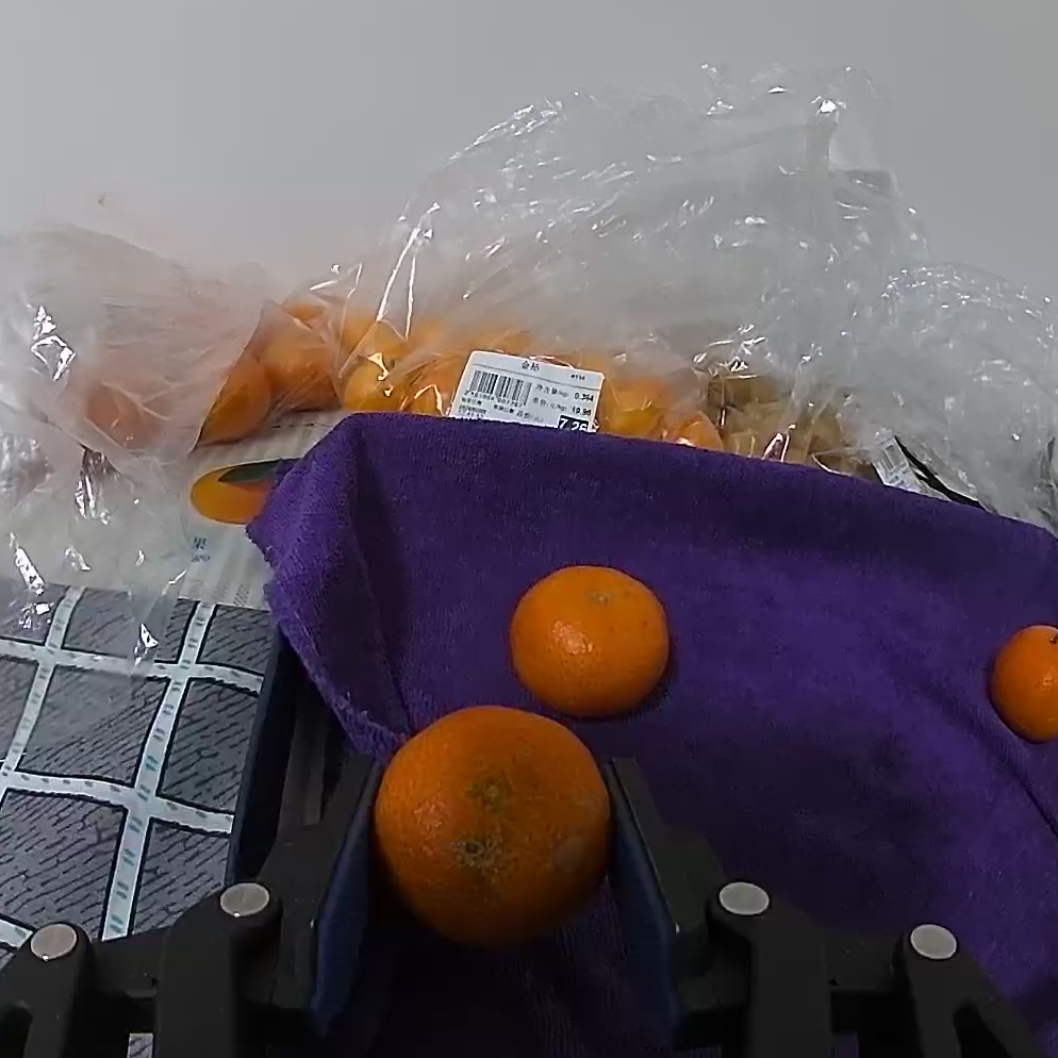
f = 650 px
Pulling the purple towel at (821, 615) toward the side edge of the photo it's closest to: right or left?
right
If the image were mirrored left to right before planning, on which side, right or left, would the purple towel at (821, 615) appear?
left
